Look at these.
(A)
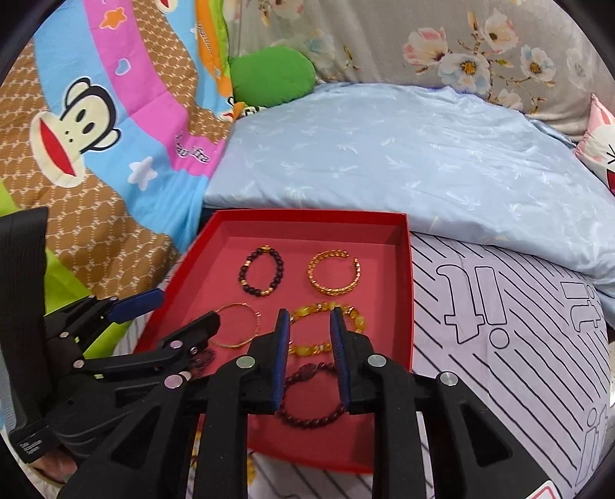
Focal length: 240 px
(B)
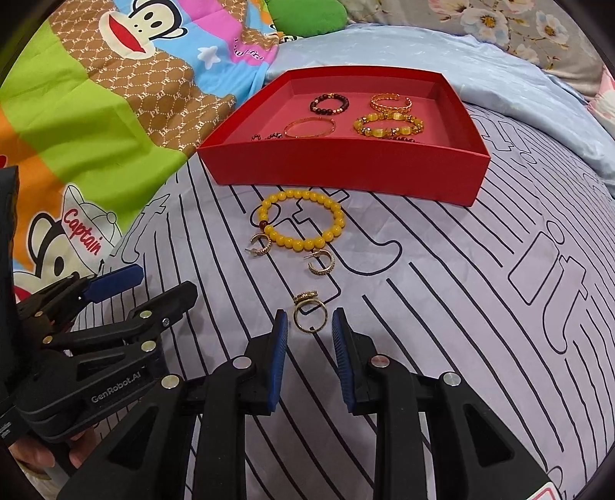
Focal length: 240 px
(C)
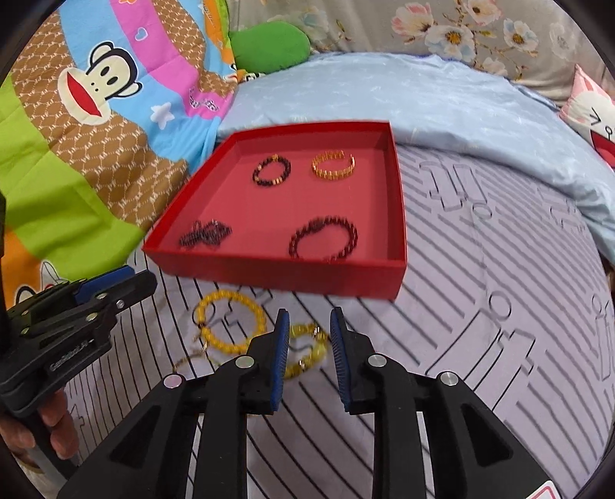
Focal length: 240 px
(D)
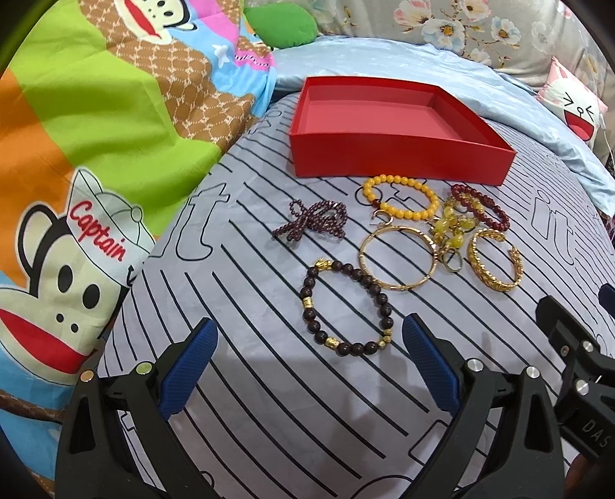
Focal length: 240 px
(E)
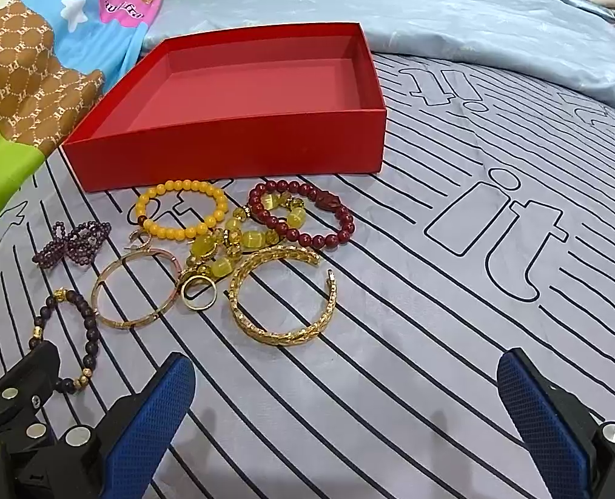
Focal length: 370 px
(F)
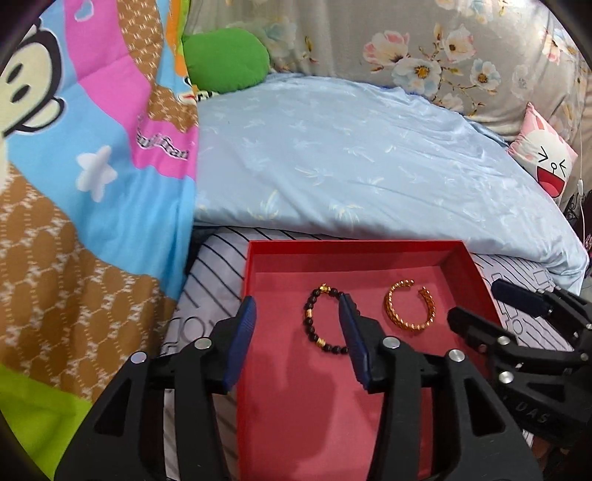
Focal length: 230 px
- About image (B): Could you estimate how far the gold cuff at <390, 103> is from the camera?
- The photo places the gold cuff at <390, 103> at a depth of 10.6 inches.
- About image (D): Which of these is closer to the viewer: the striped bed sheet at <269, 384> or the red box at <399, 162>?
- Between the striped bed sheet at <269, 384> and the red box at <399, 162>, the lens is nearest to the striped bed sheet.
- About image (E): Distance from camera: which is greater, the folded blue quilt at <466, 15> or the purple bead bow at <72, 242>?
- Of the folded blue quilt at <466, 15> and the purple bead bow at <72, 242>, the one farther from the camera is the folded blue quilt.
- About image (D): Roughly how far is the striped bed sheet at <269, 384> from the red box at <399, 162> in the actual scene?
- The striped bed sheet at <269, 384> and the red box at <399, 162> sit about 8.6 inches from each other.
